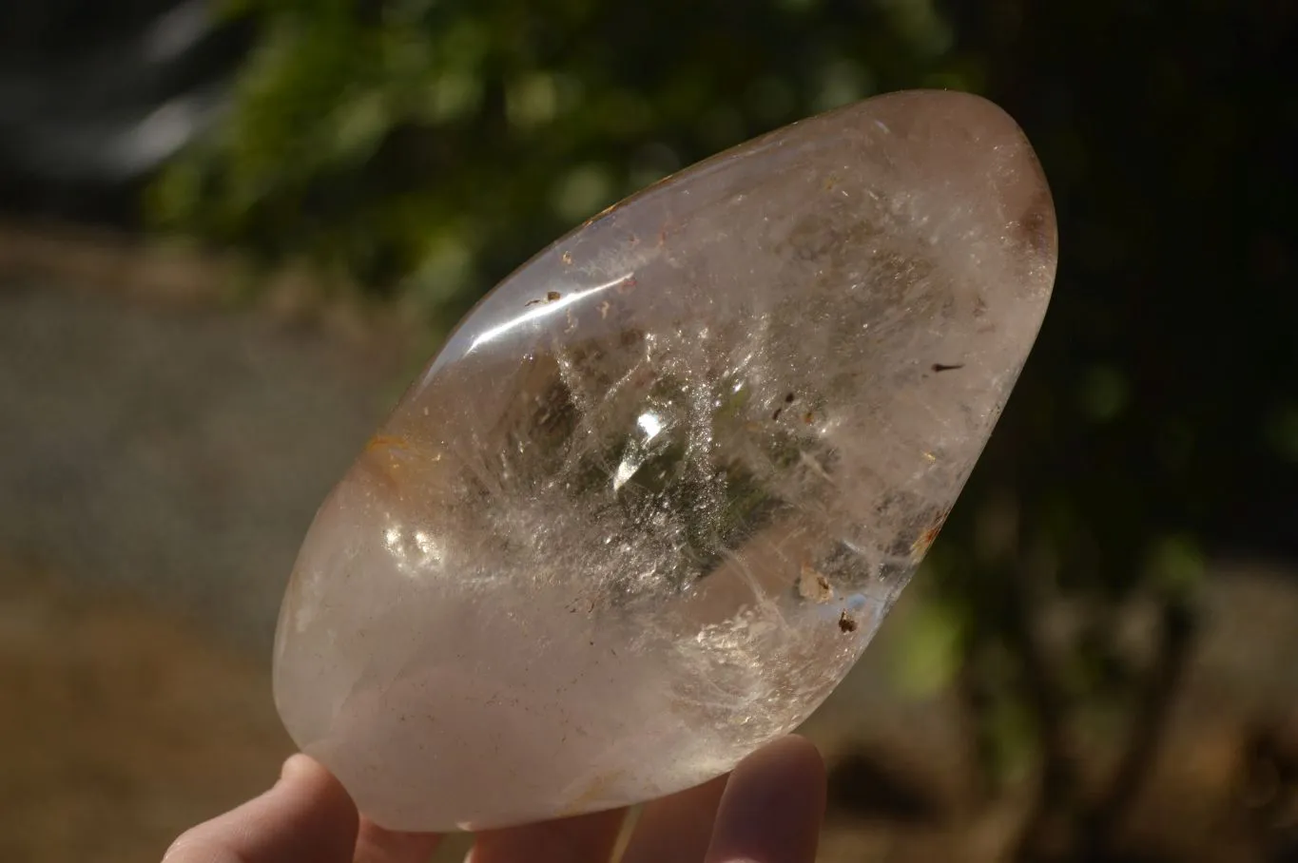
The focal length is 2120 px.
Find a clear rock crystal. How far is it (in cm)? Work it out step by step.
Location: (671, 475)
Edge pixels: (347, 780), (1021, 138)
Span in the image = √((1021 - 347)² + (780 - 138)²) = 931 px
True span ≈ 14.5 cm
Depth = focal length · true span / span in the image = 2120 · 14.5 / 931 = 33.0 cm
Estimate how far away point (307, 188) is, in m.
0.456
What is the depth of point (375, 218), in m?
0.454
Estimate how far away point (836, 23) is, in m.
0.426
